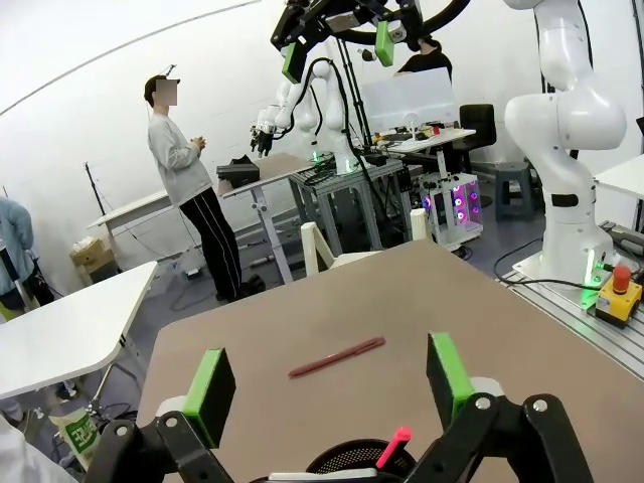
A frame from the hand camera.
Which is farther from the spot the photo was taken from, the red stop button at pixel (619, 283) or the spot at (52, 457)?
The spot at (52, 457).
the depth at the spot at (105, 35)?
Roughly 2.87 meters from the viewpoint.
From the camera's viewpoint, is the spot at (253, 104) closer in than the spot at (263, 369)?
no
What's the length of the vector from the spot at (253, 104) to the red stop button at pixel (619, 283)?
Roughly 3.64 meters.
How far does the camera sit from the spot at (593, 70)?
Approximately 0.52 meters.
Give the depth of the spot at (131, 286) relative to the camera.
Somewhere near 0.98 meters.
